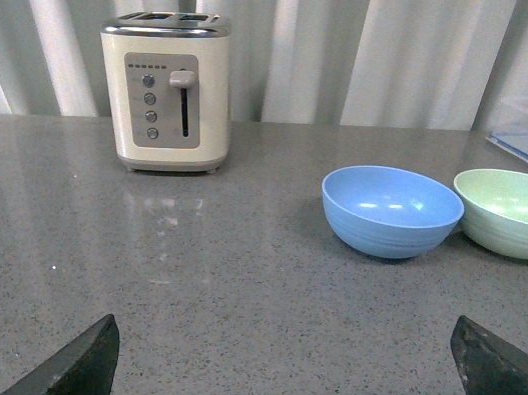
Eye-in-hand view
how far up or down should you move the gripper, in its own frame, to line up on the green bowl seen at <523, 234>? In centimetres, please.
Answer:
down by 10.0 cm
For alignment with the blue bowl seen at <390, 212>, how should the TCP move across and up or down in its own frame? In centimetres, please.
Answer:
right by 15.3 cm, down by 11.9 cm
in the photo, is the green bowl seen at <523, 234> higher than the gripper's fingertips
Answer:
yes
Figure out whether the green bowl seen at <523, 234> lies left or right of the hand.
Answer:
right
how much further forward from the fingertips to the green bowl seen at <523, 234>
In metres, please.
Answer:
approx. 0.237 m
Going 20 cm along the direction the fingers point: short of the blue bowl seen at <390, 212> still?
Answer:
yes
